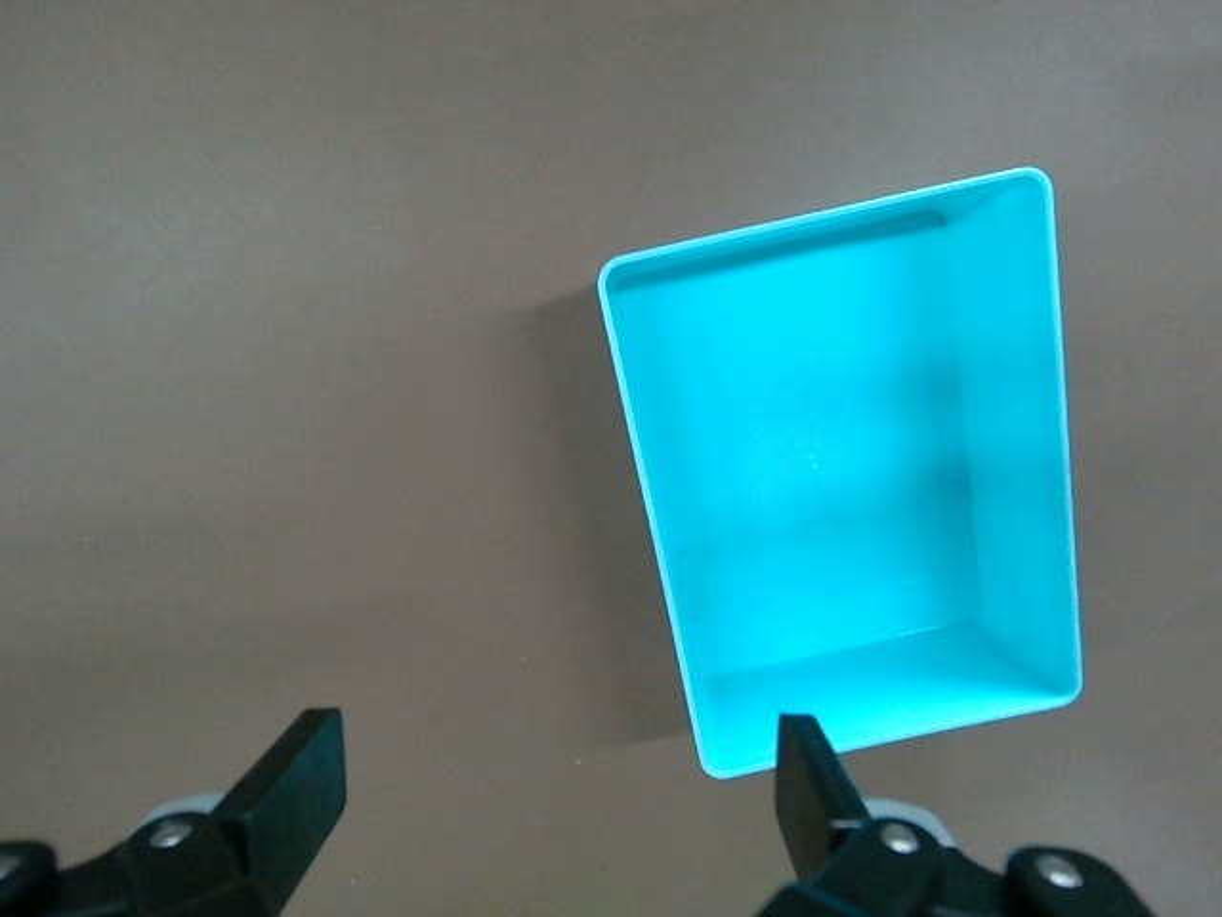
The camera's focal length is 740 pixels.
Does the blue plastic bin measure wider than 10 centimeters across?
Yes.

